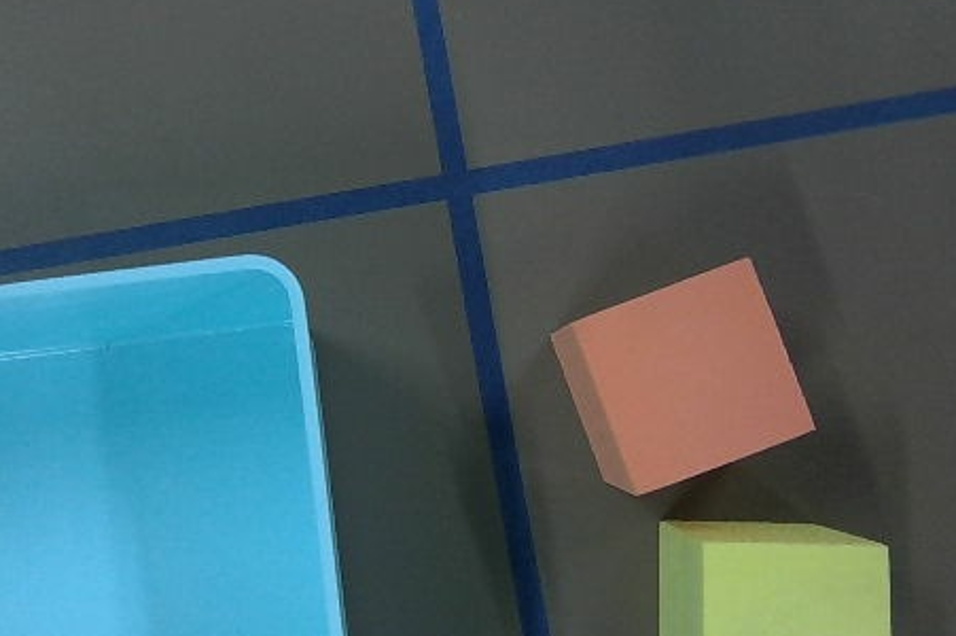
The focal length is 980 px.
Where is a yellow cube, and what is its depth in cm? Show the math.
Pixel: (776, 630)
Opposite edges: (660, 633), (889, 633)
Apparent size = 889 − 660 = 229 px
True size ≈ 7.8 cm
Depth = focal length × true size ÷ apparent size = 980 × 7.8 ÷ 229 = 33.4 cm
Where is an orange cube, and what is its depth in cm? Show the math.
Pixel: (683, 382)
Opposite edges: (649, 293), (714, 467)
Apparent size = √((714 − 649)² + (467 − 293)²) = 186 px
True size ≈ 6.1 cm
Depth = focal length × true size ÷ apparent size = 980 × 6.1 ÷ 186 = 32.1 cm
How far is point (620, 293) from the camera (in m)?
0.382
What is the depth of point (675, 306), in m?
0.325
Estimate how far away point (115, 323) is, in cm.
34.5
